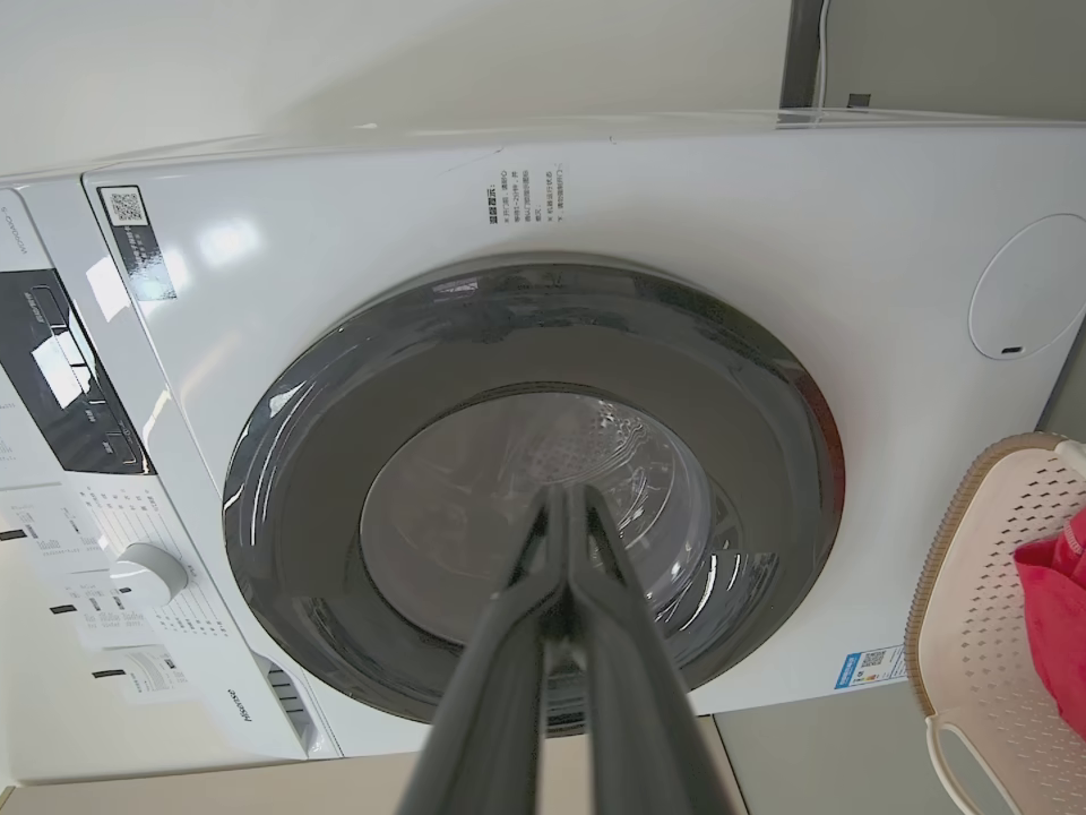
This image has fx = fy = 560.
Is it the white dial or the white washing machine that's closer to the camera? the white washing machine
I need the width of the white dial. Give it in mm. approximately 56 millimeters
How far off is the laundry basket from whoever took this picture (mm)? approximately 412 millimeters
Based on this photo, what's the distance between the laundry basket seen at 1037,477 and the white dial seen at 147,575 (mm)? approximately 731 millimeters
